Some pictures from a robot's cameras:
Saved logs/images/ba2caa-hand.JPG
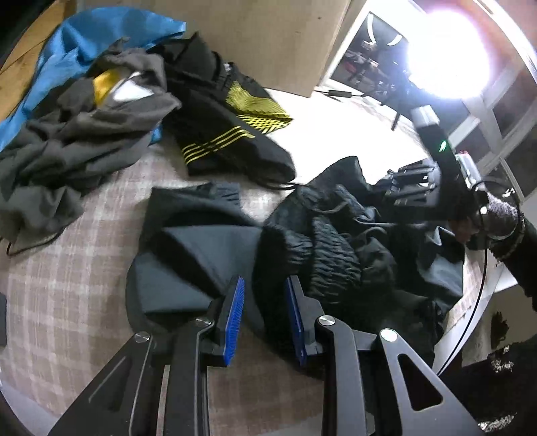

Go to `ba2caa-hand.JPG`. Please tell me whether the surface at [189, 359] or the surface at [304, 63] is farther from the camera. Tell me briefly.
Looks like the surface at [304, 63].

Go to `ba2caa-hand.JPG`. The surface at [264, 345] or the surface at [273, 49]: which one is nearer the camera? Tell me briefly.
The surface at [264, 345], I think.

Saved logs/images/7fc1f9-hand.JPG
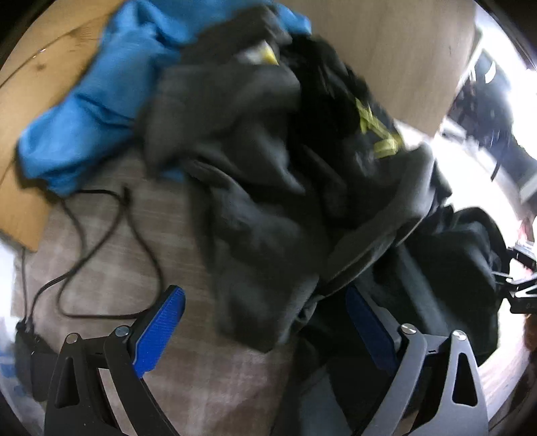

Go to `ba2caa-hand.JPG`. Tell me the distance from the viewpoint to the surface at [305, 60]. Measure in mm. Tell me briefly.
Looks like 302 mm.

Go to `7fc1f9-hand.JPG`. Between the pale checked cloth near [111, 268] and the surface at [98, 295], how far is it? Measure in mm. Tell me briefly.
Around 28 mm.

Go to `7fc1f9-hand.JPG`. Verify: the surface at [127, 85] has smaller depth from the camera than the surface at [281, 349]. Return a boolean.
false

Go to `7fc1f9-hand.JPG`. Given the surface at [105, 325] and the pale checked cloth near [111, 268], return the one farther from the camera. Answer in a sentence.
The pale checked cloth near [111, 268] is the more distant one.

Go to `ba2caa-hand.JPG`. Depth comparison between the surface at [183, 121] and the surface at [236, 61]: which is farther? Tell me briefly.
the surface at [236, 61]

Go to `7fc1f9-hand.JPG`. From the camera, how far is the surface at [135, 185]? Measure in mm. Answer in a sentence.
The surface at [135, 185] sits about 174 mm away.

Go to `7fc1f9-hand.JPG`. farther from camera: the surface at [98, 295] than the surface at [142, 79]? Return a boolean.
false

